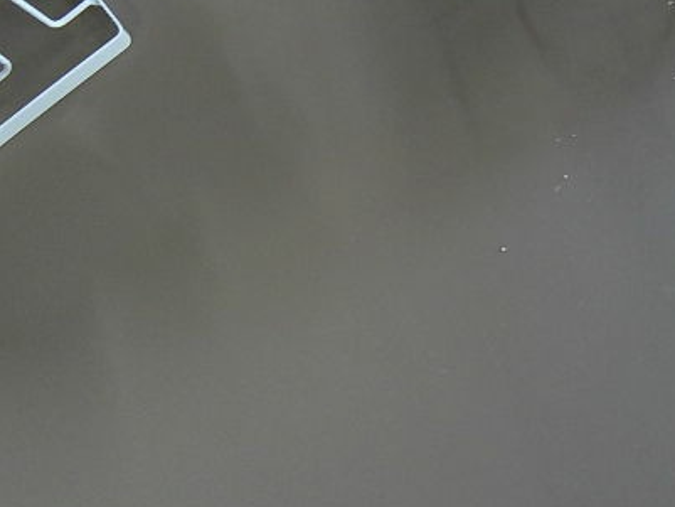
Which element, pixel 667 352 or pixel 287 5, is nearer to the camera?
pixel 667 352

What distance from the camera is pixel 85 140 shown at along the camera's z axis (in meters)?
0.409

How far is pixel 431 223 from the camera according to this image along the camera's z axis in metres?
0.392

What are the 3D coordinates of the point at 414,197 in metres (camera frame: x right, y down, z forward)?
(0.039, -0.028, 0.394)

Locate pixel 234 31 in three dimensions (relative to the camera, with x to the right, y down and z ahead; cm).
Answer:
(-5.4, -11.8, 41.1)

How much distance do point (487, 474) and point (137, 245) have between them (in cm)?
20.6

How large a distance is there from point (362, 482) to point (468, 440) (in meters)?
0.054

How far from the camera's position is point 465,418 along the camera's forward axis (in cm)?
37.8

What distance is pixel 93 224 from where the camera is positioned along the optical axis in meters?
0.404

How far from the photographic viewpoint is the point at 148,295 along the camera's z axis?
39.8 cm

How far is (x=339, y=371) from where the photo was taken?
15.20 inches

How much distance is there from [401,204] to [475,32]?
0.099 m

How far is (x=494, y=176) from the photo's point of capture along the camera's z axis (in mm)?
393

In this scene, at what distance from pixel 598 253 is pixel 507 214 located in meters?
0.048

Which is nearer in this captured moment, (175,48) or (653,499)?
(653,499)

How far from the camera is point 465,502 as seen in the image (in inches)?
14.72

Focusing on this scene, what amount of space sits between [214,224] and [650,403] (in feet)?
0.754

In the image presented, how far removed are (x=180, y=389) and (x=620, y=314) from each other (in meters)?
0.218

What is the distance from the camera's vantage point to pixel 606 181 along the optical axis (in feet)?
1.277

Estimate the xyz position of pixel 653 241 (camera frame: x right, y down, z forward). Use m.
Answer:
(0.156, -0.006, 0.383)
